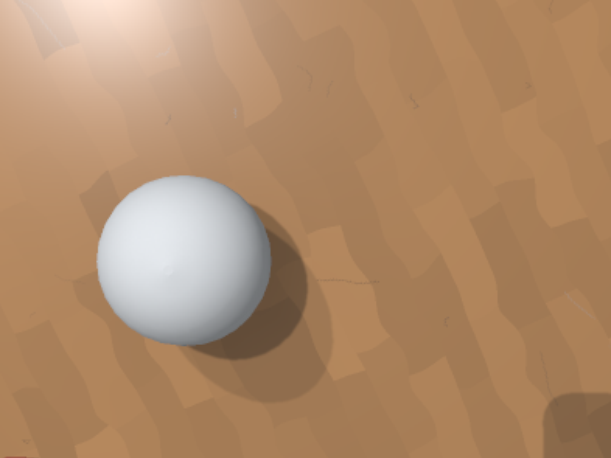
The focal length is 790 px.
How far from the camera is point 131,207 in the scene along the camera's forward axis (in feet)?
0.581

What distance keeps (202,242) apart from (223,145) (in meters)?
0.045

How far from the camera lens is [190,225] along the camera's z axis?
171 mm

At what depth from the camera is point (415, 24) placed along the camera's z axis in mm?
204

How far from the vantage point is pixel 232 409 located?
0.212 meters

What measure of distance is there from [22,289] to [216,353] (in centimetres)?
5.4

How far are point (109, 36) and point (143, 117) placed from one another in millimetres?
22

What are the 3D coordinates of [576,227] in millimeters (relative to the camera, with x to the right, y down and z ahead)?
(71, 0, 206)

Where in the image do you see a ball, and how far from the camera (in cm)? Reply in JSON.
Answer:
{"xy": [184, 260], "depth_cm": 16.9}

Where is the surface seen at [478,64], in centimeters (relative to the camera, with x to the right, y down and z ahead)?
(4.4, -4.2, 20.4)

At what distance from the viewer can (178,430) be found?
8.39 inches

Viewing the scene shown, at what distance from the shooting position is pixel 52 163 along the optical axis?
0.210m

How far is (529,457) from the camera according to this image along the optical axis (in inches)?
8.28

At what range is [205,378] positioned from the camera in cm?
21.2
